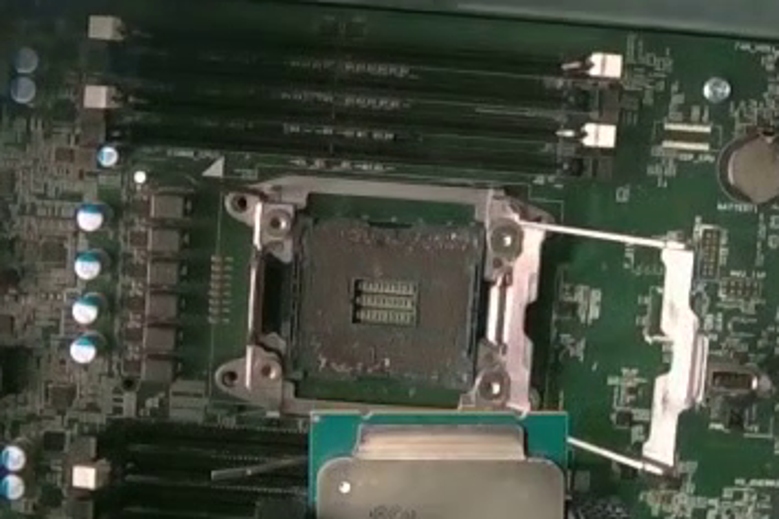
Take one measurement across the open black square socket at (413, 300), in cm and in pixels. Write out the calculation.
True size: about 8.5 cm
Edge pixels: (251, 292), (526, 306)
Size in the image = sqrt((526 - 251)^2 + (306 - 292)^2) = 275 px
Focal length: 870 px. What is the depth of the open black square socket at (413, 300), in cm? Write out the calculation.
Depth = focal length * true size / size in the image = 870 * 8.5 / 275 = 26.9 cm
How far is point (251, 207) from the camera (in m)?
0.274
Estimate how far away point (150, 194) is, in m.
0.273
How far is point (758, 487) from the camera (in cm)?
28.3
